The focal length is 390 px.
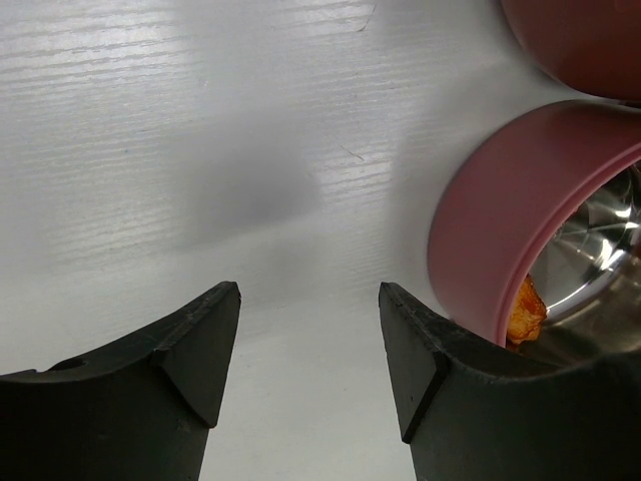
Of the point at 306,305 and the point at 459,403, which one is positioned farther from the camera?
the point at 306,305

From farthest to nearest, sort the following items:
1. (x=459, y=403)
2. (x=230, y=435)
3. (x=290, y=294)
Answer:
(x=230, y=435) → (x=290, y=294) → (x=459, y=403)

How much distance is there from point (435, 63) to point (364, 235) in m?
0.09

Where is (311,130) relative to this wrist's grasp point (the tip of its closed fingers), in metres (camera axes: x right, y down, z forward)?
(0.001, -0.067, 0.024)

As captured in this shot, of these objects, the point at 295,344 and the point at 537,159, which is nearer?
the point at 537,159

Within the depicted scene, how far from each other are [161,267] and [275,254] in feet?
0.18

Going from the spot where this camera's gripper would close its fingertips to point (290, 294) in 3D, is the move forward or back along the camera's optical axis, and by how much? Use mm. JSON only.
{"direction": "forward", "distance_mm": 60}

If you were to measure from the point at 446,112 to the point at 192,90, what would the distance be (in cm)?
11.4

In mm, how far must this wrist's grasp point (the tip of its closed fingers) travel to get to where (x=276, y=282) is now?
58

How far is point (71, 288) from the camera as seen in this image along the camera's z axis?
7.10 inches

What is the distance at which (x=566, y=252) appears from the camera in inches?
8.93

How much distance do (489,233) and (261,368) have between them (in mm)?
144

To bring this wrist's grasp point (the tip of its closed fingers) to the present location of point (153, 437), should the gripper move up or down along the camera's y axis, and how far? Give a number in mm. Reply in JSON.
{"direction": "down", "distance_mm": 21}

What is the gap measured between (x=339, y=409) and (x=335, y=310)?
80 mm

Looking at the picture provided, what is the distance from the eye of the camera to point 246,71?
0.515ft

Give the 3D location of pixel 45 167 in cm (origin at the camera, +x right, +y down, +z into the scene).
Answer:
(-11.2, -3.1, 15.6)

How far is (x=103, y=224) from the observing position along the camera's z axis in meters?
0.17

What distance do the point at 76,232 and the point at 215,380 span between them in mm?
103

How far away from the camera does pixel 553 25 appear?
139 mm

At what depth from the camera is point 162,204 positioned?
17.3 centimetres

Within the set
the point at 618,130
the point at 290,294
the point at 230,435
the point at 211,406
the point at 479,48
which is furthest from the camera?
the point at 230,435

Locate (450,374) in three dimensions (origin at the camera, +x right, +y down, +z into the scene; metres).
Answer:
(0.023, 0.023, 0.070)

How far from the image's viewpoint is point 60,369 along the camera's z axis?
7.1 centimetres

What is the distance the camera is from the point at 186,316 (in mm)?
106

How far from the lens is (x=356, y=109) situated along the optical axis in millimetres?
174

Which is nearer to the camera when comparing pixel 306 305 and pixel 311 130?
pixel 311 130

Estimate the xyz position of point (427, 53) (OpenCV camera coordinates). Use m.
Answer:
(0.045, -0.084, 0.170)
